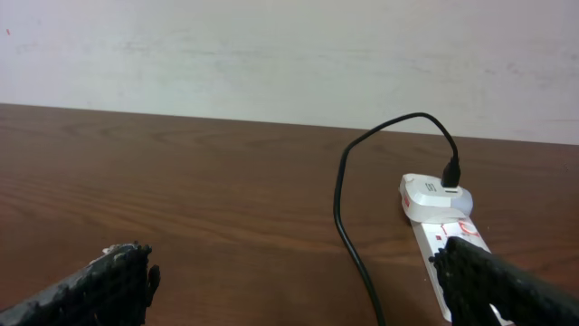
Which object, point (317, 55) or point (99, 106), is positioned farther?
point (99, 106)

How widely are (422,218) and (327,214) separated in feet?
0.368

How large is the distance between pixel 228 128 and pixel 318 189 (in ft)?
0.889

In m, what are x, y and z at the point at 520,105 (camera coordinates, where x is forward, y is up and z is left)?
(0.557, 0.108, -0.448)

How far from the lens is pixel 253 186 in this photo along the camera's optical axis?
433mm

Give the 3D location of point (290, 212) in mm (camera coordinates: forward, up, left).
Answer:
(385, -66, -5)

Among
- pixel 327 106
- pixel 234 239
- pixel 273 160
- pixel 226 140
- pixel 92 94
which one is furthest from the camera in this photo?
pixel 92 94

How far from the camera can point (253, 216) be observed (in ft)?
1.238

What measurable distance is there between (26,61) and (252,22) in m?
0.538

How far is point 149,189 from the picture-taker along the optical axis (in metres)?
0.427

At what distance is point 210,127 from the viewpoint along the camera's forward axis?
0.615 m

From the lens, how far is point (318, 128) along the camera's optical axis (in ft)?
2.008

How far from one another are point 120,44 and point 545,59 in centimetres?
80.8

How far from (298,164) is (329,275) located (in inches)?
8.69

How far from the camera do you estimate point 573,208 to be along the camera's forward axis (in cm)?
40.0

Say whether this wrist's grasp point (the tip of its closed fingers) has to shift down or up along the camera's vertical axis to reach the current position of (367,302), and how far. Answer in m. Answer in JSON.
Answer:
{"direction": "down", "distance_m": 0.098}

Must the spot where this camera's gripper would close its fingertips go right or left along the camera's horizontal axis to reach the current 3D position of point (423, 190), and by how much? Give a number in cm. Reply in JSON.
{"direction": "right", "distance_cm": 15.6}

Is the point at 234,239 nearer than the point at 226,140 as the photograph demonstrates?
Yes

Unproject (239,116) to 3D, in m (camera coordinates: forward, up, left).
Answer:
(0.652, 0.100, 0.105)

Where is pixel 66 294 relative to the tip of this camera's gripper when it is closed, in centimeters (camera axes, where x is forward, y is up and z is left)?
(-3.0, 0.5, 4.9)

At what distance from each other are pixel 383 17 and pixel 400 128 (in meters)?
0.219

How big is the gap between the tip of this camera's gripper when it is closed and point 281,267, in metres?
0.228

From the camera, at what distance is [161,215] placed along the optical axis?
0.378 meters

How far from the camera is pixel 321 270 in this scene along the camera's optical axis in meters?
0.306

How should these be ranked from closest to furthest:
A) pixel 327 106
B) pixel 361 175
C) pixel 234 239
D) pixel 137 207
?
pixel 234 239 < pixel 137 207 < pixel 361 175 < pixel 327 106

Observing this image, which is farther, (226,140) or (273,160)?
(226,140)

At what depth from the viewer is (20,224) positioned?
363 mm
